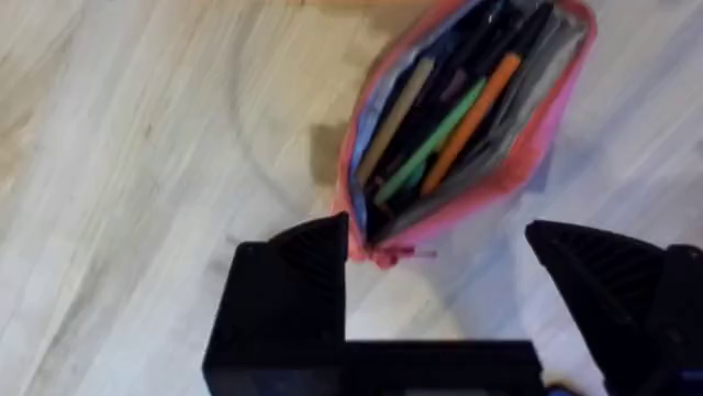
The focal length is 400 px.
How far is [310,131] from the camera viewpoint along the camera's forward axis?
0.321 metres

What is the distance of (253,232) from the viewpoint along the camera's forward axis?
0.354 meters

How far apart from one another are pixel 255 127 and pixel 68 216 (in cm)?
19.7

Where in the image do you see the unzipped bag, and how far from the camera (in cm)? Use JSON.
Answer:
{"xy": [549, 121], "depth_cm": 23.3}

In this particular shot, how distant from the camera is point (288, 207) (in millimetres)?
344

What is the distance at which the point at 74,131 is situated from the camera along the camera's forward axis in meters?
0.336

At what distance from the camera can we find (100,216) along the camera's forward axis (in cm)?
36.0

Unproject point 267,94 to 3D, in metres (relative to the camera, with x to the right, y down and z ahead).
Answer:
(-0.063, -0.085, 0.314)

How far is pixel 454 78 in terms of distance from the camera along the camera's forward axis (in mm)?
257

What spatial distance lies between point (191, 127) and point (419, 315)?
257 millimetres

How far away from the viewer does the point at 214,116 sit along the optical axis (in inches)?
12.72

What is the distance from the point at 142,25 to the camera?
0.305m

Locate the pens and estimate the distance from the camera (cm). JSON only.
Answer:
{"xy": [472, 121], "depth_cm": 26.5}

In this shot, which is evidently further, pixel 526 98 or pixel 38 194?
pixel 38 194

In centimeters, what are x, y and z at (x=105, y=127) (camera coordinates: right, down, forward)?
(-20.2, -6.2, 33.3)

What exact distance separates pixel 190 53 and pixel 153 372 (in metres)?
0.318

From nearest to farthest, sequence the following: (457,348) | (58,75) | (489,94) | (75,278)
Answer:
(457,348) → (489,94) → (58,75) → (75,278)

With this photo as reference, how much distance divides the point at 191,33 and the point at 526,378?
1.029 feet

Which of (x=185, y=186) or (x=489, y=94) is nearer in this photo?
(x=489, y=94)
